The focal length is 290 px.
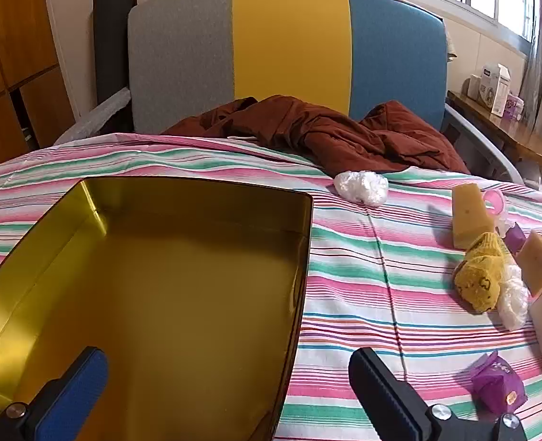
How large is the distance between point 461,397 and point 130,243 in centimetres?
35.1

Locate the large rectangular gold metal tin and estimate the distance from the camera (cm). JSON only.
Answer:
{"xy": [10, 281], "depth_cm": 19.9}

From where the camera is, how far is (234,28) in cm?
79.0

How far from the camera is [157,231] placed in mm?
300

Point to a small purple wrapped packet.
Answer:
[496,384]

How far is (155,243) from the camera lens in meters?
0.288

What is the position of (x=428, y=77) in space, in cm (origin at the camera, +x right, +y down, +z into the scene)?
(55.7, -50.7, 82.7)

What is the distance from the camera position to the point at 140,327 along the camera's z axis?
8.41 inches

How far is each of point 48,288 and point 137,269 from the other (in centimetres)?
10.3

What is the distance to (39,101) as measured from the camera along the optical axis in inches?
35.34

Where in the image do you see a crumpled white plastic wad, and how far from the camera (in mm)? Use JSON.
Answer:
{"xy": [361, 186], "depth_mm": 343}

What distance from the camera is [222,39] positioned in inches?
31.75

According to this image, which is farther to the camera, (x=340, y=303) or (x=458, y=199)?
(x=458, y=199)

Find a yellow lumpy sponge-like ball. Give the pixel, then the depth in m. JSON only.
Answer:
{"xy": [477, 281], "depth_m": 0.230}

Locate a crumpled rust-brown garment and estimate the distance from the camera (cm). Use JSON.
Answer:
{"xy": [330, 129], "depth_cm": 40.1}

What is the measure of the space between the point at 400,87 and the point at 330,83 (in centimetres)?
24.4

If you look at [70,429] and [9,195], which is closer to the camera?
[70,429]

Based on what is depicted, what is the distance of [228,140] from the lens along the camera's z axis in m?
0.468

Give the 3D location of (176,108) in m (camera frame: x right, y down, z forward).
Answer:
(-0.308, -0.391, 0.916)

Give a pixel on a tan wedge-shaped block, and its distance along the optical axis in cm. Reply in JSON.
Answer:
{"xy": [470, 217], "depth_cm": 29.1}

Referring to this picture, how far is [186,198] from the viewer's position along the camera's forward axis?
11.73 inches

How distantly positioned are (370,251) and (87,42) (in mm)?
1414

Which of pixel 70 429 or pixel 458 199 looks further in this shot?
pixel 458 199
